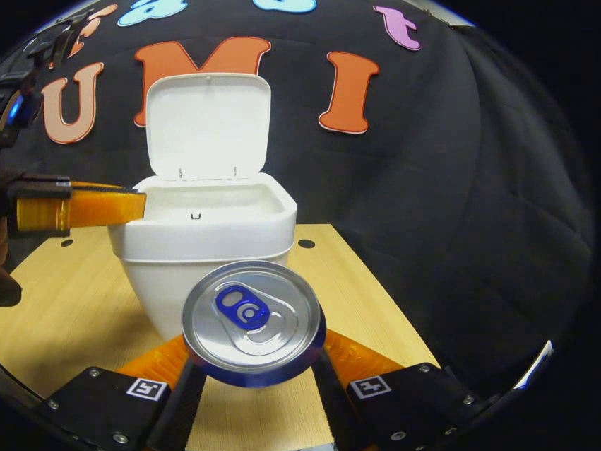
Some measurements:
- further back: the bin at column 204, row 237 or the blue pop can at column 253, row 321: The bin.
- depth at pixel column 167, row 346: 3.8 inches.
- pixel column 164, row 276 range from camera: 7.4 inches.
